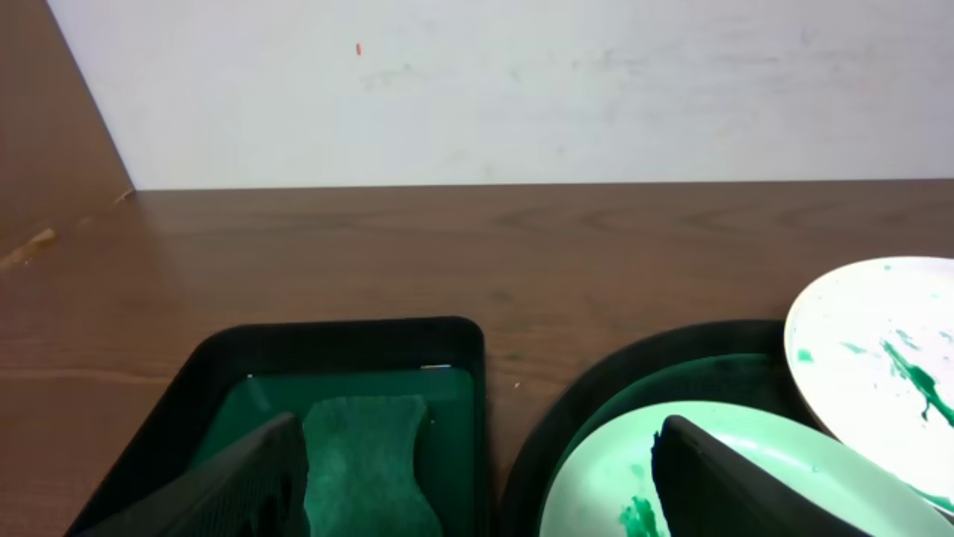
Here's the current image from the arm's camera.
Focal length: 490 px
Operator: Distance and direction, both horizontal and vertical, from the gripper's aim to the sponge seen at (365,500) (millimetres)?
Robot: 55 to the left, then 133 down
Operator: Please estimate how far the plate seen at (601,494) lies ahead of the gripper tips along its pointing axis. I need it in millimetres. Digits only.
Robot: 101
Operator: Measure the sideways offset of the plate seen at (601,494) from the jaws. I need it in millimetres.
Robot: 63 to the right
Operator: How far ahead along the tool axis is the sponge seen at (365,500) from the TCP (millimetres)? Digits only.
Robot: 91
